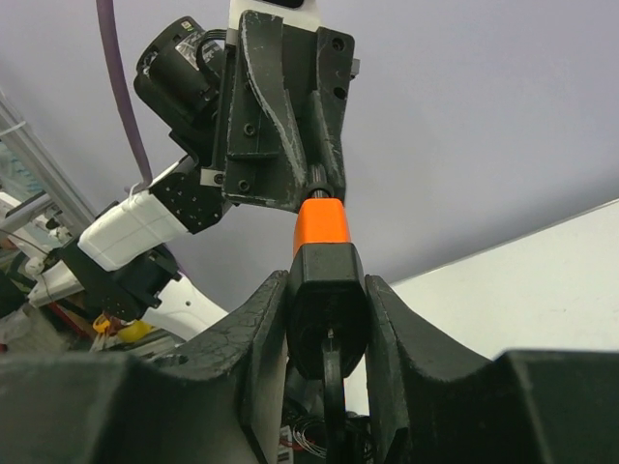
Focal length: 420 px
farther one between the point at column 555, row 187 and the point at column 307, row 354 - the point at column 555, row 187
farther one between the point at column 226, row 254 and the point at column 381, row 84 - the point at column 226, row 254
farther one between the point at column 398, row 339 and the point at column 573, row 304 - the point at column 573, row 304
the point at column 193, row 362 z distance from camera - 7.3 cm
Distance (the point at column 226, row 254, the point at column 555, row 187) - 66.4 cm
